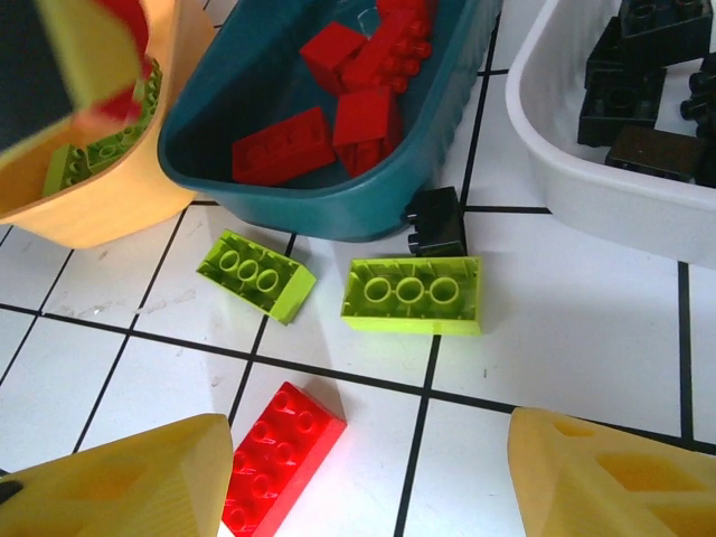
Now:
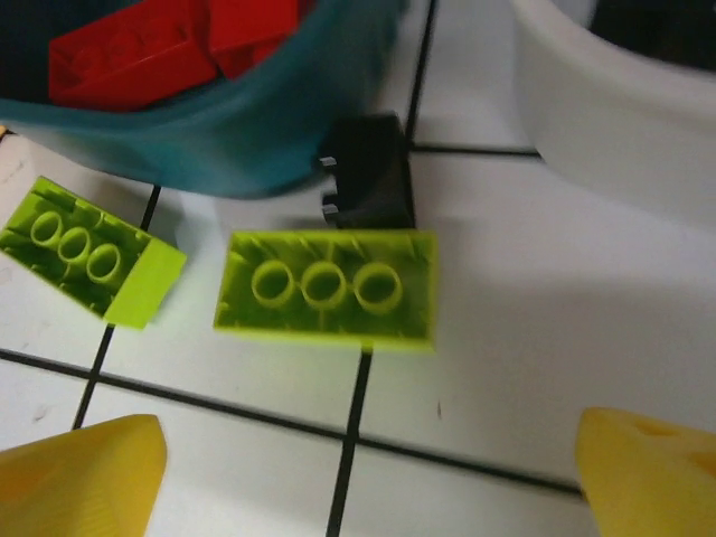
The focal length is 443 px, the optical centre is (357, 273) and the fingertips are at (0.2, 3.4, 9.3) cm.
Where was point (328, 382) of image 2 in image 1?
[411, 357]
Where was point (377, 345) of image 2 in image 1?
[444, 327]
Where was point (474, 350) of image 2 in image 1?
[508, 335]
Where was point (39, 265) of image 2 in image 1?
[226, 283]
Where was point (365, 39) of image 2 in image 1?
[436, 143]
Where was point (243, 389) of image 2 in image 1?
[354, 363]
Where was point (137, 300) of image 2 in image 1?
[288, 303]
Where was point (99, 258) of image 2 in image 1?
[264, 278]
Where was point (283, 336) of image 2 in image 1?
[385, 321]
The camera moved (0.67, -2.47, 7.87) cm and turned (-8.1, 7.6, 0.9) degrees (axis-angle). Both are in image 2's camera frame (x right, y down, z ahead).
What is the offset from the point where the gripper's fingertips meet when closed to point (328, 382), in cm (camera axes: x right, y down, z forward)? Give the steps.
Same point in image 1: (411, 357)
Lens distortion: small
Without the rotation = (411, 357) rotated by (8.1, -7.6, -0.9) degrees = (352, 293)
Parallax in y = 293 - 382 = -89 px
Pixels from centre = 293 - 273 = 20 px
Depth = (focal length * move down - pixels from centre * move ahead) / parallax = (443 * (-2.47) - 20 * 7.87) / (-89) = (-1094.21 - 157.4) / (-89) = -1251.61 / (-89) = 14.1 cm
Right of the camera = (x - centre x) * depth / focal length = (328 - 357) * 14.1 / 443 = -0.9 cm
Down from the camera = (y - centre y) * depth / focal length = (382 - 273) * 14.1 / 443 = 3.5 cm
Offset = (right, down, depth) - fingertips = (-0.9, 3.5, 14.1) - (0.2, 3.4, 9.3) = (-1.1, 0.1, 4.8) cm
Is that point where the fingertips would close? no
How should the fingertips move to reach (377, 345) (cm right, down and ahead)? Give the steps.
Same point in image 1: (444, 327)
Lens distortion: small
Without the rotation = (444, 327) rotated by (8.1, -7.6, -0.9) degrees = (384, 263)
Parallax in y = 263 - 345 = -82 px
Pixels from centre = 263 - 273 = -10 px
Depth = (focal length * move down - pixels from centre * move ahead) / parallax = (443 * (-2.47) - (-10) * 7.87) / (-82) = (-1094.21 - (-78.7)) / (-82) = -1015.51 / (-82) = 12.4 cm
Right of the camera = (x - centre x) * depth / focal length = (377 - 357) * 12.4 / 443 = 0.6 cm
Down from the camera = (y - centre y) * depth / focal length = (345 - 273) * 12.4 / 443 = 2.0 cm
Offset = (right, down, depth) - fingertips = (0.6, 2.0, 12.4) - (0.2, 3.4, 9.3) = (0.4, -1.4, 3.1) cm
Is that point where the fingertips would close? no
